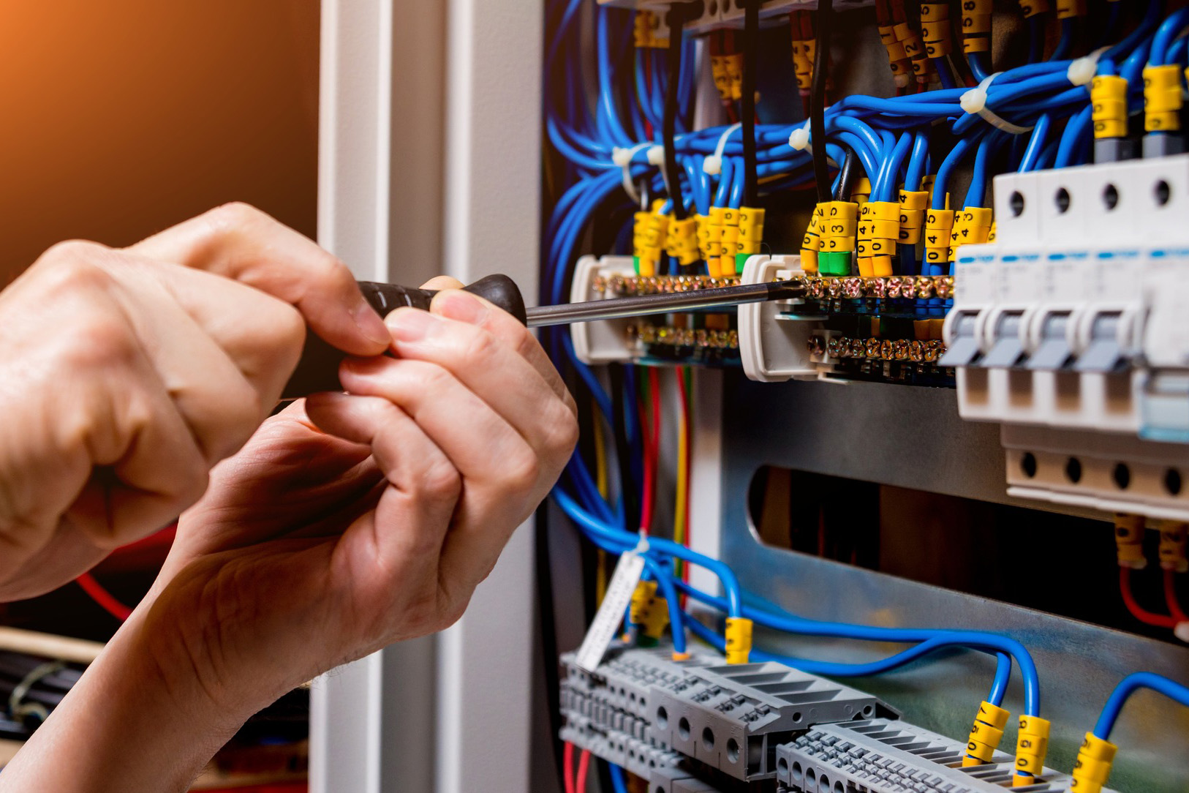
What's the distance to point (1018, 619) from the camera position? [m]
Somewhere near 0.532 metres.
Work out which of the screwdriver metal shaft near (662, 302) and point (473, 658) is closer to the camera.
The screwdriver metal shaft near (662, 302), I think.
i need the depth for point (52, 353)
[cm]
Close to 38.0 centimetres.
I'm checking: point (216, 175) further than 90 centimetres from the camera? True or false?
False.
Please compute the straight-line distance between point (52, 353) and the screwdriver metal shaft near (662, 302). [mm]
Somewhere around 207 millimetres.
